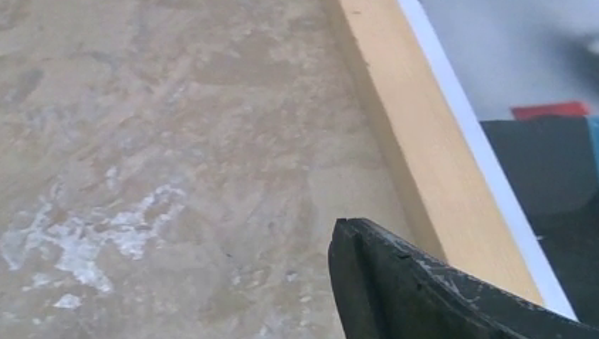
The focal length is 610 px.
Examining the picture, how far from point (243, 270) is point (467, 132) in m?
0.087

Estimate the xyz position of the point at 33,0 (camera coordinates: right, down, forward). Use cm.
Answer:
(-11.8, -7.5, 25.1)

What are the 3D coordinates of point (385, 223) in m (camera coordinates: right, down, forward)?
(0.027, 0.017, 0.207)

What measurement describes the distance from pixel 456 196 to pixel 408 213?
0.69 inches

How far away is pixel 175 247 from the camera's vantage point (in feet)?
0.659

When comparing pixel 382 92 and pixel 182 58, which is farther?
pixel 182 58

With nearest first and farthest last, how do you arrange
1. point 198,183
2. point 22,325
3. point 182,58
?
point 22,325 < point 198,183 < point 182,58

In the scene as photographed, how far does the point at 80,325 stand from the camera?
0.188 metres

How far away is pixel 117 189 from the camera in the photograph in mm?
210

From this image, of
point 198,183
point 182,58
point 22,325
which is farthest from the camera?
point 182,58

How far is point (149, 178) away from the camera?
21.3cm

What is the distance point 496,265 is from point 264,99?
9.6 cm

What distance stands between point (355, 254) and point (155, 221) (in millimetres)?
85

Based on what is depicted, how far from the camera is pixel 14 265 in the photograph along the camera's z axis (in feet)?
0.642

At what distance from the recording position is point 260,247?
0.202 m

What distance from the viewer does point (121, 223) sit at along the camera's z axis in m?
0.204

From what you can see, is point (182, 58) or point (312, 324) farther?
point (182, 58)

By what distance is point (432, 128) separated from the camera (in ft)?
0.681

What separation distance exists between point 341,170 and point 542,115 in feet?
0.225

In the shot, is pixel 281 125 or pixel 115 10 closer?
pixel 281 125

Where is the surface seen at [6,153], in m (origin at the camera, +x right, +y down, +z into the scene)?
(-0.111, -0.006, 0.216)

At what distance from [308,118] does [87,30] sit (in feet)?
0.334

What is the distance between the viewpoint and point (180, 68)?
0.771ft
